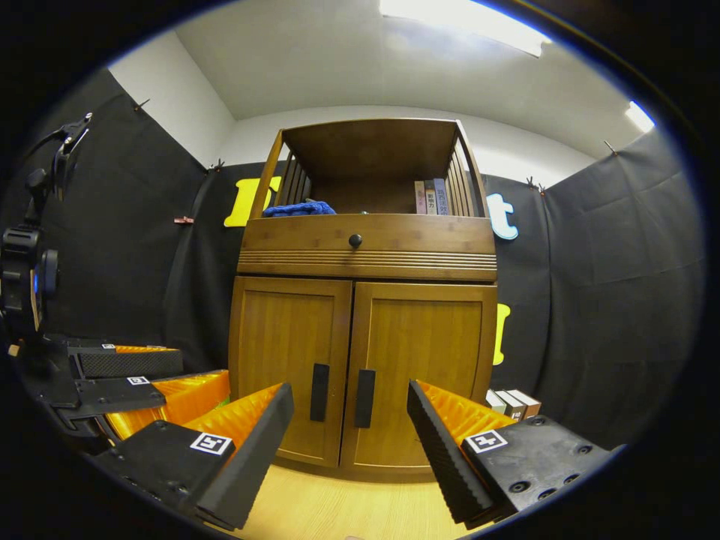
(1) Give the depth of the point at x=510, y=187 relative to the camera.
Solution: About 105.2 cm.
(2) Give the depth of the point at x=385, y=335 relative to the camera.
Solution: About 42.5 cm.
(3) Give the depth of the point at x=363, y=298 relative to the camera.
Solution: About 44.5 cm.
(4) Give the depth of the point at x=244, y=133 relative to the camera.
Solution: About 168.0 cm.
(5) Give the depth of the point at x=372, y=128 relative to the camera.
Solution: About 66.6 cm.
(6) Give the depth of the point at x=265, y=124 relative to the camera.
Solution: About 168.9 cm.
